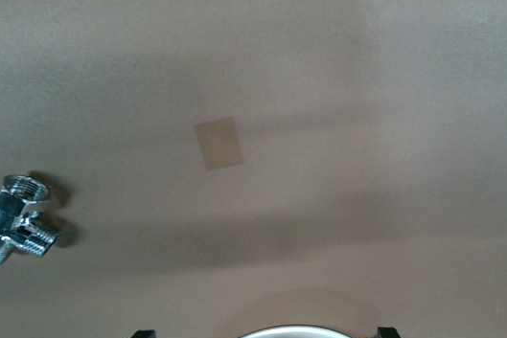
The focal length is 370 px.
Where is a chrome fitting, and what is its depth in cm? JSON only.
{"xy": [20, 221], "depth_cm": 21.9}
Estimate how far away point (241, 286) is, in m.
0.27
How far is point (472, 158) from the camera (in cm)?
24.5
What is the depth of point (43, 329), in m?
0.27
